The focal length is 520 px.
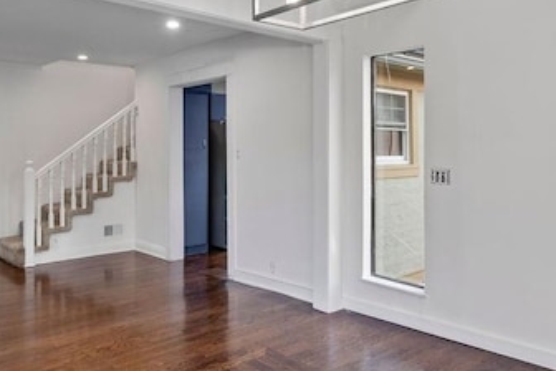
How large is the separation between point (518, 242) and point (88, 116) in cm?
697

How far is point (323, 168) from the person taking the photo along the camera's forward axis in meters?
4.54

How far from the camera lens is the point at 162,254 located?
6976mm

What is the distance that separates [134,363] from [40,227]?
3783 millimetres

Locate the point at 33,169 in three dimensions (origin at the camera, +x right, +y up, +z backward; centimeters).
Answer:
(-325, 24, -728)

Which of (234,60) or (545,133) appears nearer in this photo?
(545,133)

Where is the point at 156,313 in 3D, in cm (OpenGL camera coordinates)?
(-104, -110, -471)

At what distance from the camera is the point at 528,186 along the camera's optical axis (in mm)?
3277

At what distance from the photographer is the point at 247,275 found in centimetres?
569

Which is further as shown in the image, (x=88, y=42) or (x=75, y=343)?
(x=88, y=42)

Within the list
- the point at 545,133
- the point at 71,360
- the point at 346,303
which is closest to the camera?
the point at 545,133

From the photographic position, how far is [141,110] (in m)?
7.34

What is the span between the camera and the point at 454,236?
12.3 ft

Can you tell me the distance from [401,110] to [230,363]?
2342 millimetres

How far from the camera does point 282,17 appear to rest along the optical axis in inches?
107

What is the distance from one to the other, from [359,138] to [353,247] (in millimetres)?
962

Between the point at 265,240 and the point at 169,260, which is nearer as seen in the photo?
the point at 265,240

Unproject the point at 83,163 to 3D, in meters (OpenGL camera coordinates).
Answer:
(-2.67, 0.34, -7.45)

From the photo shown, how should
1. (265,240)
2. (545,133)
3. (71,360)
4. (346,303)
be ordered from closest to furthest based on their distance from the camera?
(545,133) < (71,360) < (346,303) < (265,240)

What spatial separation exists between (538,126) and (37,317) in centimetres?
430

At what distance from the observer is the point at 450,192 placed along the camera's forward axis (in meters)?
3.73

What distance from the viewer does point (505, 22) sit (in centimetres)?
331

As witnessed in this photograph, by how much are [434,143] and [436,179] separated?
276 mm
